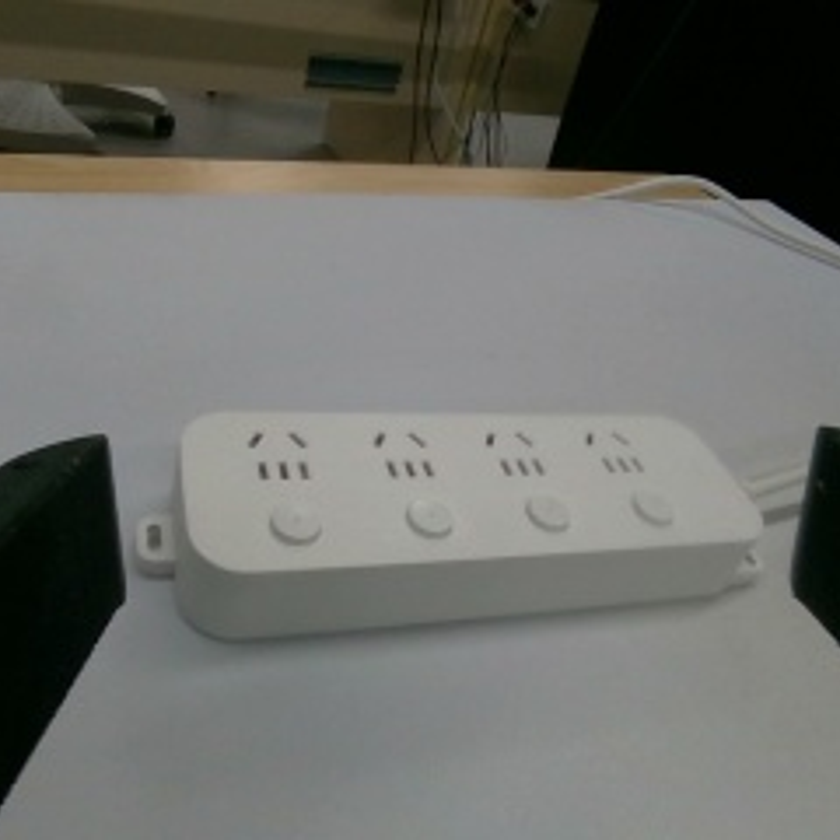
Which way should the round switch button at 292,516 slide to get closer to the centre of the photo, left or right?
Right.
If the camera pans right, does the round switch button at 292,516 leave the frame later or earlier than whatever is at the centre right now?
Earlier.
